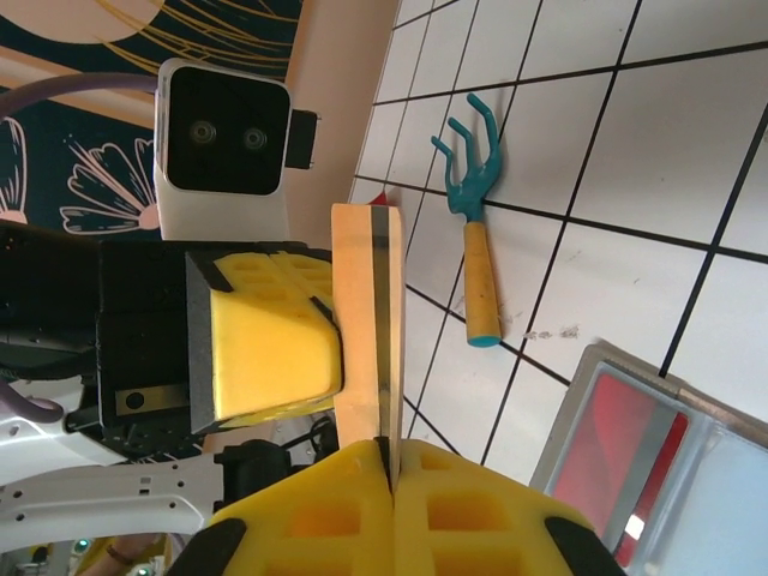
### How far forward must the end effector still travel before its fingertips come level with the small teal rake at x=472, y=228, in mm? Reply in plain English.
About 301 millimetres, forward only.

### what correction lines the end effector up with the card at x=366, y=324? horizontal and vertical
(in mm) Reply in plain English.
The offset is 6 millimetres to the left and 21 millimetres up.

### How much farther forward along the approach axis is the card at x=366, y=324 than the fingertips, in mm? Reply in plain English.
The card at x=366, y=324: 20 millimetres.

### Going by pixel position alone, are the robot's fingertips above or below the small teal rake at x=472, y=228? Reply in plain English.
In the camera image, the robot's fingertips are below the small teal rake at x=472, y=228.

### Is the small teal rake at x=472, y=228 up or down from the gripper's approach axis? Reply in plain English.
In gripper coordinates, the vertical direction toward the small teal rake at x=472, y=228 is down.

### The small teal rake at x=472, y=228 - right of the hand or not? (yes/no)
Yes.

